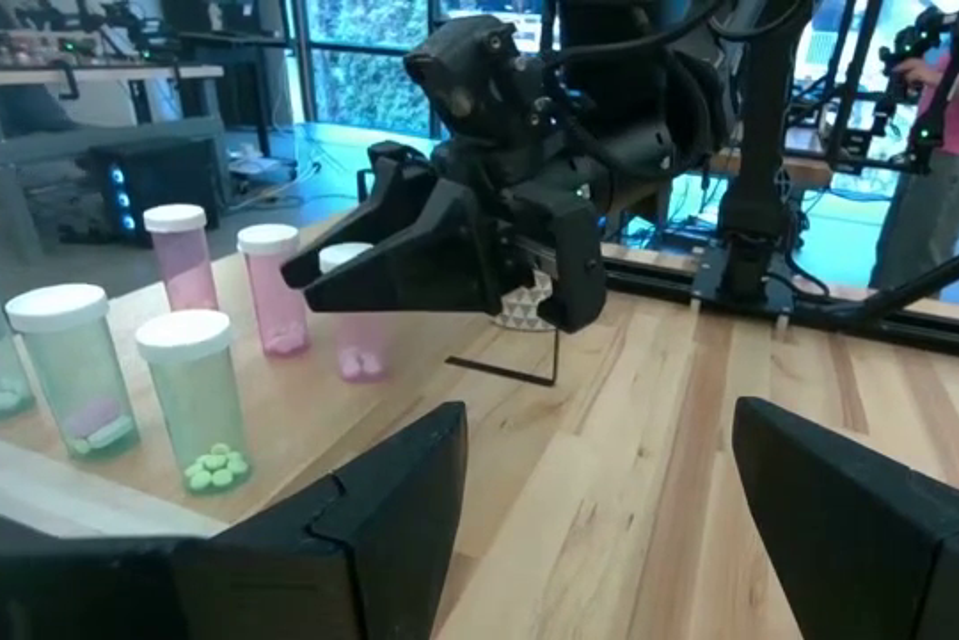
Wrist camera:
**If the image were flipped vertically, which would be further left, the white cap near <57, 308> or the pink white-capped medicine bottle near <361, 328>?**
the white cap

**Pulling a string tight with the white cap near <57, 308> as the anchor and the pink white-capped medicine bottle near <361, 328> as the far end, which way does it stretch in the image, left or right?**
right

